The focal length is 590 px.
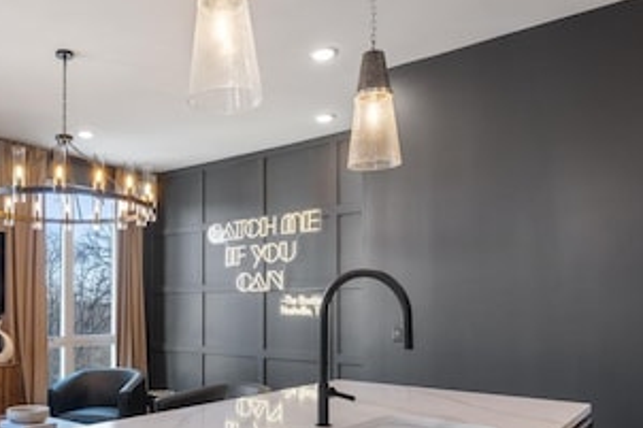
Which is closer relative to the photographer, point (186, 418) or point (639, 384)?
point (186, 418)

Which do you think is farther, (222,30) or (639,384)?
(639,384)

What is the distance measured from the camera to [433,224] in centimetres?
401

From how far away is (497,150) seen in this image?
12.8 ft

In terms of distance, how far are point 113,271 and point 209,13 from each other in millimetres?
5310

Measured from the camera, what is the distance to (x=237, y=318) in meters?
6.02

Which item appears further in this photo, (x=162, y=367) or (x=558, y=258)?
(x=162, y=367)

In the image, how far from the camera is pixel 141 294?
644 cm

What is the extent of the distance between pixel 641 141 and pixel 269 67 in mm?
2128

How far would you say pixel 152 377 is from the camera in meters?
6.53

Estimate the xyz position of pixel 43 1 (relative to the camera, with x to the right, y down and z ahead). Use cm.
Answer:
(-147, -112, 304)

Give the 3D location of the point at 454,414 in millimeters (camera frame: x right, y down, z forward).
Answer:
(423, 672, 2029)

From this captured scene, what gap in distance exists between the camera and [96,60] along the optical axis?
3775 millimetres

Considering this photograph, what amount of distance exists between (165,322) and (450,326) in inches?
149

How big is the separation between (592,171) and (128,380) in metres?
3.45

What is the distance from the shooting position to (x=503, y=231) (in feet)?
12.5

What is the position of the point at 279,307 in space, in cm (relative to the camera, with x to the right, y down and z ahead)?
(-43, 93, 577)

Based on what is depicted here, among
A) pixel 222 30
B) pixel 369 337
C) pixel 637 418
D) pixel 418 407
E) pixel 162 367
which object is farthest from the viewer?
pixel 162 367

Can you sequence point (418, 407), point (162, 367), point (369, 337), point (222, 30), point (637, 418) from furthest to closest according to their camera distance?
point (162, 367) > point (369, 337) > point (637, 418) > point (418, 407) > point (222, 30)

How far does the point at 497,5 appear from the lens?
3.60 m

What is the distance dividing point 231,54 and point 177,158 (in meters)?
5.00

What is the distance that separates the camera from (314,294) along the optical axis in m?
5.58

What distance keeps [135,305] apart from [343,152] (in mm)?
2818
